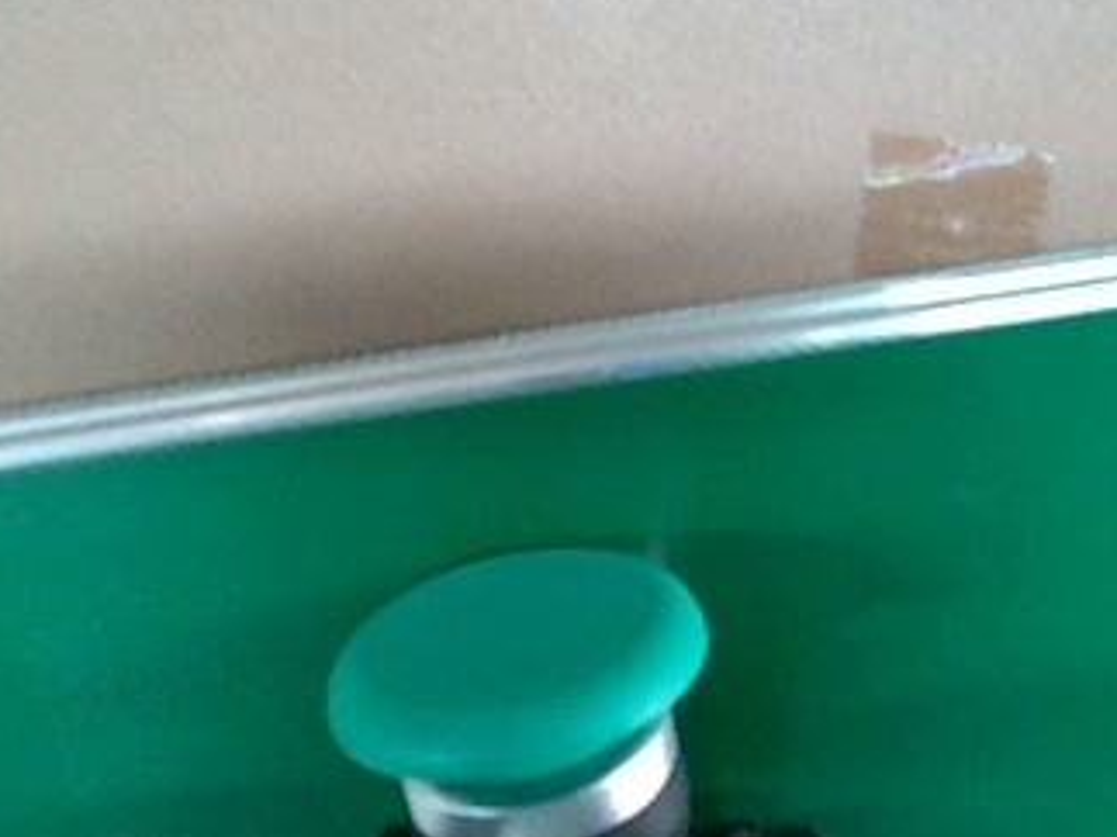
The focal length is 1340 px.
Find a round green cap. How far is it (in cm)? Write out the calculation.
Pixel: (517, 669)
Edge pixels: (330, 702), (705, 640)
Span in pixels = √((705 - 330)² + (702 - 640)²) = 380 px
True span ≈ 3.8 cm
Depth = focal length · true span / span in pixels = 1340 · 3.8 / 380 = 13.4 cm
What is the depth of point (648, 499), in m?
0.152
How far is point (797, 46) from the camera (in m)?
0.207
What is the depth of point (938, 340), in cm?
14.7
